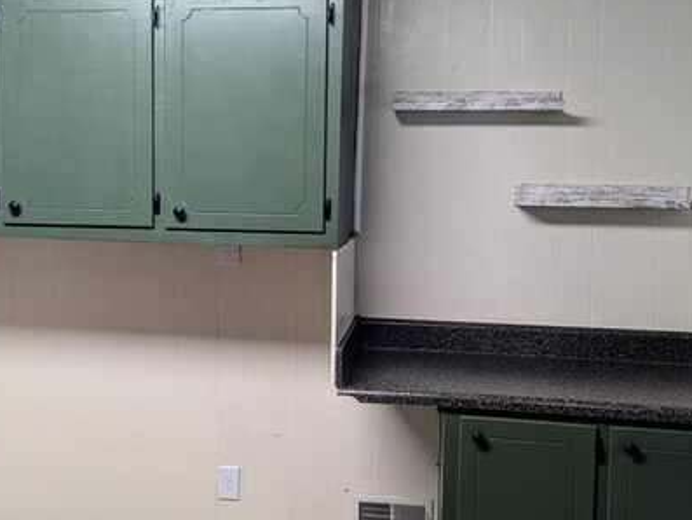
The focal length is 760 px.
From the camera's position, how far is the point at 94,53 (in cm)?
212

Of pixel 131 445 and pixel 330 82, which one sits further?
pixel 131 445

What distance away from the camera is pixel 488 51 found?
8.12 ft

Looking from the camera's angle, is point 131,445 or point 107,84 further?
point 131,445

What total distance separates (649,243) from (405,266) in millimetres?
766

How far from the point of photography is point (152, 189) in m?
2.15

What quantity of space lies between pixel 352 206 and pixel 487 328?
598 millimetres

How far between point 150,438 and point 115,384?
0.76 feet

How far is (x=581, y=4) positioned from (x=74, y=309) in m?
1.99

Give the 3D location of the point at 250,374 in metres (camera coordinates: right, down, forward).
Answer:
(-0.34, 0.40, 2.65)

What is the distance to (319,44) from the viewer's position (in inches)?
81.0

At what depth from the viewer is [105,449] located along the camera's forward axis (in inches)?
107

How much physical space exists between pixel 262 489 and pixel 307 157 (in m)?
1.26

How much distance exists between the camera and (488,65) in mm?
2478

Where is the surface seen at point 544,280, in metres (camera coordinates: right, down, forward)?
(0.64, 0.06, 2.54)

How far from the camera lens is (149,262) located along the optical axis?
8.66 ft

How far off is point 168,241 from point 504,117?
3.75 feet

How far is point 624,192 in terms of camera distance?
2380 millimetres

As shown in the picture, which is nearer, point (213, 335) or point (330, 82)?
point (330, 82)

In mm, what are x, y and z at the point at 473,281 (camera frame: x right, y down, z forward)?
(417, 71, 2559)

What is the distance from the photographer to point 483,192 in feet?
8.28
